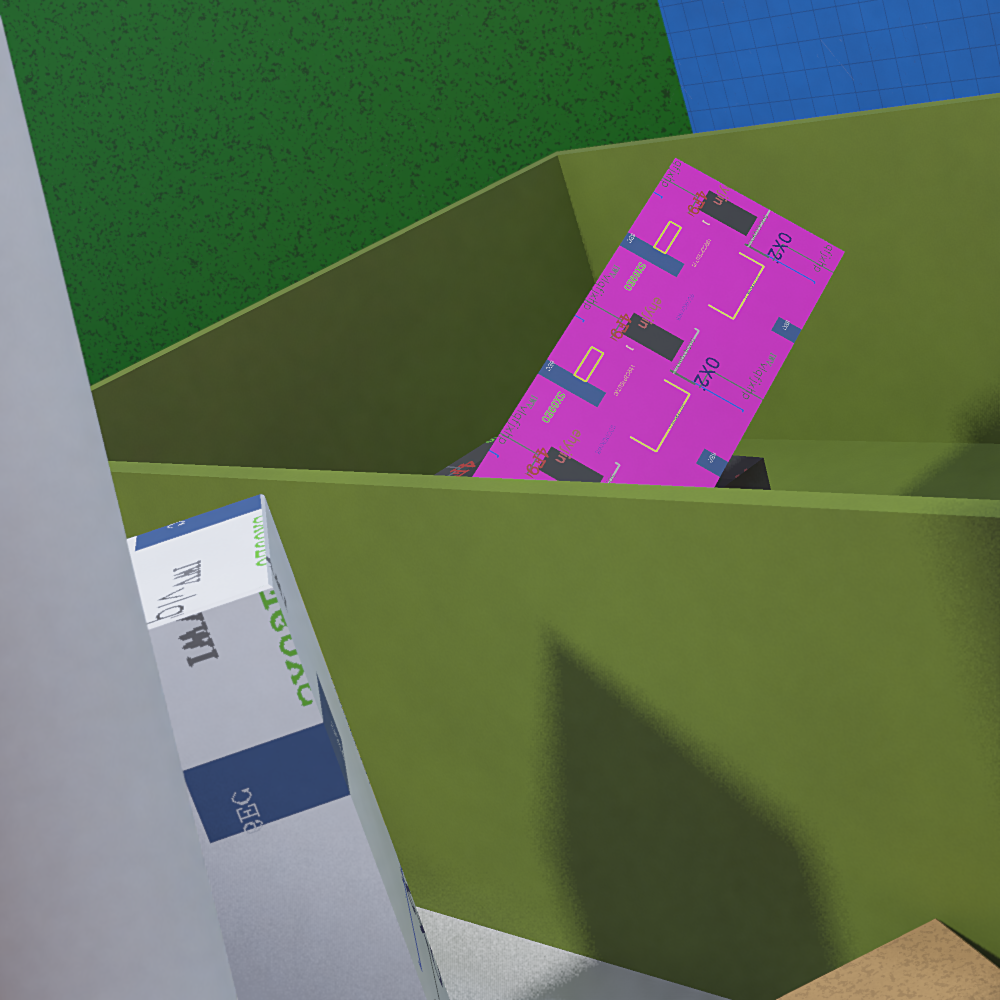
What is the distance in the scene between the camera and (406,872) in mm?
662

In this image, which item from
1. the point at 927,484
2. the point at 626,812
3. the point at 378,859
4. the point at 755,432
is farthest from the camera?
the point at 755,432

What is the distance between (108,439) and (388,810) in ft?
0.83

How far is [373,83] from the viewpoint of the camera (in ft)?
13.25

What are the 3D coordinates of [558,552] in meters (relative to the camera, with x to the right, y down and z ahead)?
(0.016, 0.015, 0.525)

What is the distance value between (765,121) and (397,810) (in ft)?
2.96

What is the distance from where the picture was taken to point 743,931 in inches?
21.49

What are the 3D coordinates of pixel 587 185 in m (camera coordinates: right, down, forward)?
(0.047, -0.169, 1.000)

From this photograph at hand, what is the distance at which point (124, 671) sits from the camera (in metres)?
0.29

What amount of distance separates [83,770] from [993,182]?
648 millimetres

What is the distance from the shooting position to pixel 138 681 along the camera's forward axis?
293mm

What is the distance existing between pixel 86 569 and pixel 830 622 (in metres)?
0.23

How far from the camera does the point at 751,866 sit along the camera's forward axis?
530mm

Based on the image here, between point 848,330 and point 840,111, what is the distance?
1.602 feet

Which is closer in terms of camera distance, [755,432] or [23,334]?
[23,334]

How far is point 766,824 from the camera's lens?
51.7 cm

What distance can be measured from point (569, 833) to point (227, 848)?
0.16 metres

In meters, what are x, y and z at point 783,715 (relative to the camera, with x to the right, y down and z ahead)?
(0.075, 0.057, 0.492)

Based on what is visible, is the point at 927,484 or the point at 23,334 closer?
the point at 23,334

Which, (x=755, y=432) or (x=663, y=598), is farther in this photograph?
(x=755, y=432)

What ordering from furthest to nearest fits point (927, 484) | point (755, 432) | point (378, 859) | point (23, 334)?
point (755, 432) → point (927, 484) → point (378, 859) → point (23, 334)

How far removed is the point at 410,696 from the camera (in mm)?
610

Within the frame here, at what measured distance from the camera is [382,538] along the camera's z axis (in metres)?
0.58
